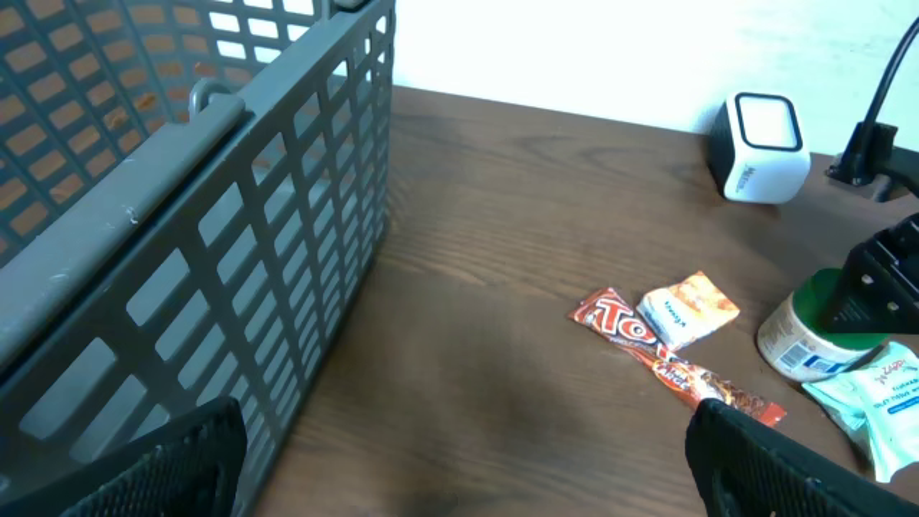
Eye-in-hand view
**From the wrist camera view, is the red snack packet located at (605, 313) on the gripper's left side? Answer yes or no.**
no

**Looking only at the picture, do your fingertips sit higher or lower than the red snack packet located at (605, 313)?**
lower

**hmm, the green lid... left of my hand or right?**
right

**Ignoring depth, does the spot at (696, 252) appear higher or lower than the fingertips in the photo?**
higher

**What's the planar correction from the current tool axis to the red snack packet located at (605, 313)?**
126 mm to the right, 153 mm down

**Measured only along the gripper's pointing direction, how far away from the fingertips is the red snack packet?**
279 mm

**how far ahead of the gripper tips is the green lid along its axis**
243 mm

